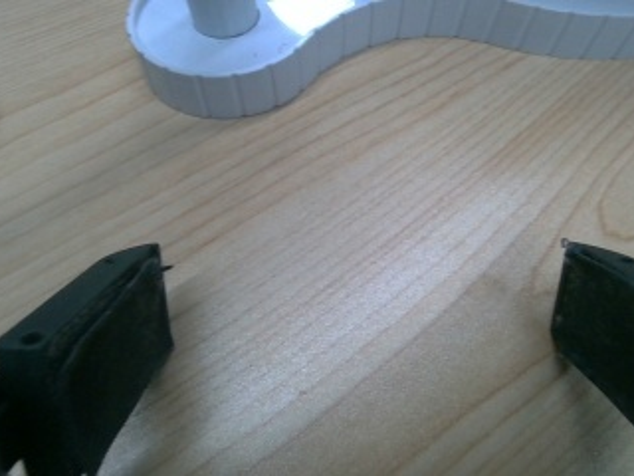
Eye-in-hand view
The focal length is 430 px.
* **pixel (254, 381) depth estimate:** 9.3 cm
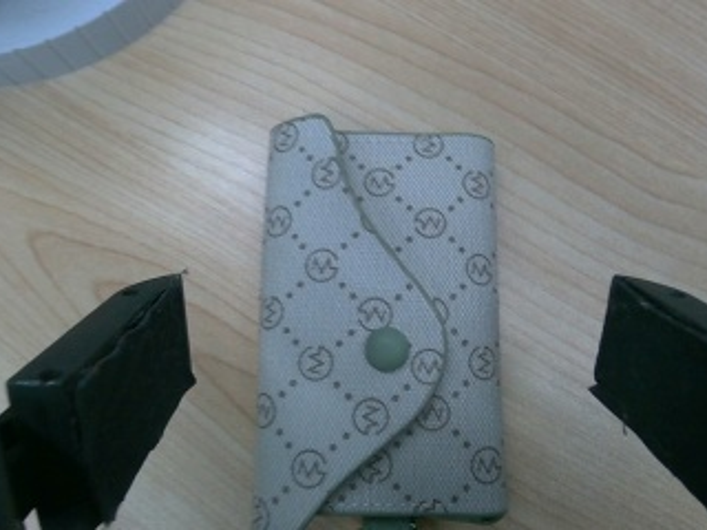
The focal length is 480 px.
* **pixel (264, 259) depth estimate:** 12.8 cm
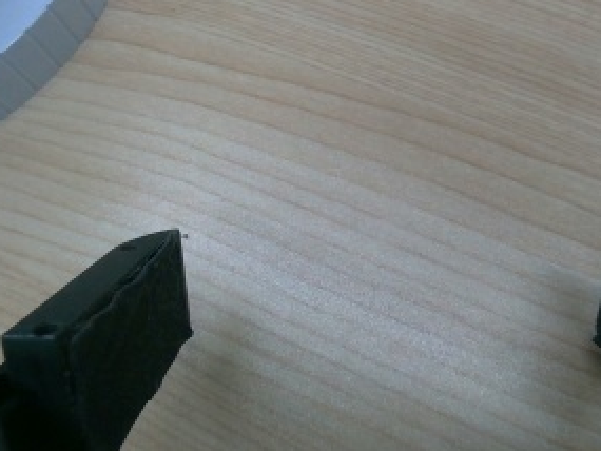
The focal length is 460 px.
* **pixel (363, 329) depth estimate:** 10.5 cm
